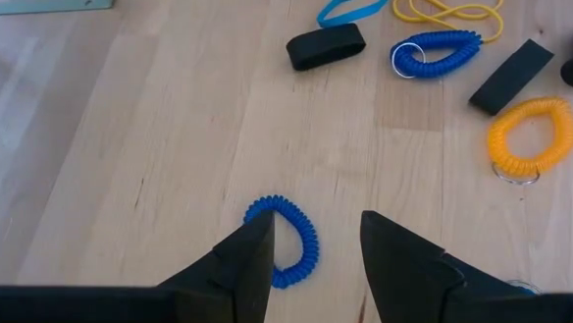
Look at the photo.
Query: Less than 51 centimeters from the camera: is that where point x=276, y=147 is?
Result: yes
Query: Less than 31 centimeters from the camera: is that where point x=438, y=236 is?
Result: yes
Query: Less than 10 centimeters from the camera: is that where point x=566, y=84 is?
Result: no
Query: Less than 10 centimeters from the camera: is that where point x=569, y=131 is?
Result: no
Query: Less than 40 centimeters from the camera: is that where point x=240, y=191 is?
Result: yes
